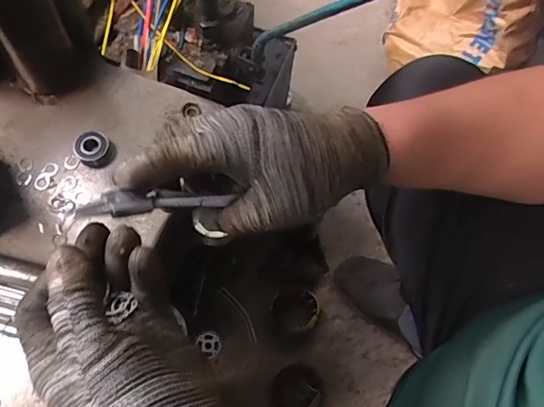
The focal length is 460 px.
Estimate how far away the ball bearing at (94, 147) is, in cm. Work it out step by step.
Opposite edges: (73, 149), (115, 150)
Real size ≈ 4.1 cm
Size in pixels = √((115 - 73)² + (150 - 149)²) = 42 px
Distance = focal length · real size / size in pixels = 460 · 4.1 / 42 = 44.9 cm
